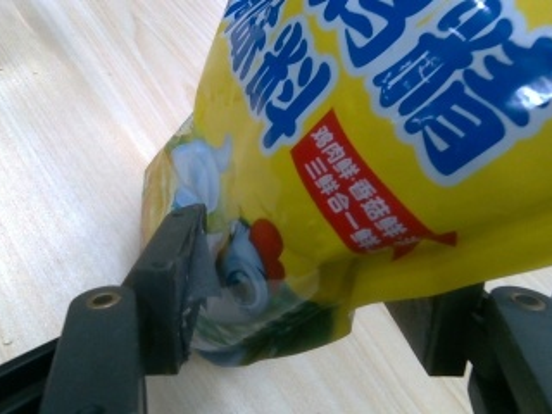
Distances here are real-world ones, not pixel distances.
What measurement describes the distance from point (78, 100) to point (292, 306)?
202 millimetres

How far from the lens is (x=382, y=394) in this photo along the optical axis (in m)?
0.183

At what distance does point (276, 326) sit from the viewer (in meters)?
0.077

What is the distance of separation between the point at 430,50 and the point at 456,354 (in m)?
0.059

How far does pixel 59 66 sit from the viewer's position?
22.2 centimetres

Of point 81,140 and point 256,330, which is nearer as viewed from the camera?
point 256,330

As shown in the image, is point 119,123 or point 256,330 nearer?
point 256,330

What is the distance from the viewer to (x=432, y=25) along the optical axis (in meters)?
0.048

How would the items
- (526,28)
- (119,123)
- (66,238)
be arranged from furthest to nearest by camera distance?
1. (119,123)
2. (66,238)
3. (526,28)

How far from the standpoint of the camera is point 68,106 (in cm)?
20.6

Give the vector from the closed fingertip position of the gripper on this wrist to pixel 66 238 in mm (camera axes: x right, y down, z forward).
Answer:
(-96, 8, 49)

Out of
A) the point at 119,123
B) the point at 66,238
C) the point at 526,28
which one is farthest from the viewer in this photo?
the point at 119,123

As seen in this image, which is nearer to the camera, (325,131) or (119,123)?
(325,131)

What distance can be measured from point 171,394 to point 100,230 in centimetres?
7.9

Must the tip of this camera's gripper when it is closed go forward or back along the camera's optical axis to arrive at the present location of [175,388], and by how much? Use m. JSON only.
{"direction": "forward", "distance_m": 0.033}

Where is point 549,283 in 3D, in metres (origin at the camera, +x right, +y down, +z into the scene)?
(0.205, 0.058, 0.292)

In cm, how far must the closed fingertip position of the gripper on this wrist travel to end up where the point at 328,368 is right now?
9.9

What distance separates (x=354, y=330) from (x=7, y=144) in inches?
7.81

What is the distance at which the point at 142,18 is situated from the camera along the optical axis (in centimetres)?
29.3

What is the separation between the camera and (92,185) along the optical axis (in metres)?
0.183

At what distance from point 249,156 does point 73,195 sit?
14.0 cm

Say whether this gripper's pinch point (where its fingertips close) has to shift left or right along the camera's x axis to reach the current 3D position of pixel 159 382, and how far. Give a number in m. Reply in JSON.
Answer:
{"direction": "left", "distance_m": 0.048}

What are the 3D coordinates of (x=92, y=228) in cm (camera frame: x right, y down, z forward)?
(-8.6, 1.0, 17.0)

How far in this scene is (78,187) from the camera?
179 millimetres

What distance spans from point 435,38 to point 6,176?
0.613 feet

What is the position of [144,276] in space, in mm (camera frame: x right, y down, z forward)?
(-24, 13, 66)

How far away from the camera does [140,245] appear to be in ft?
0.542
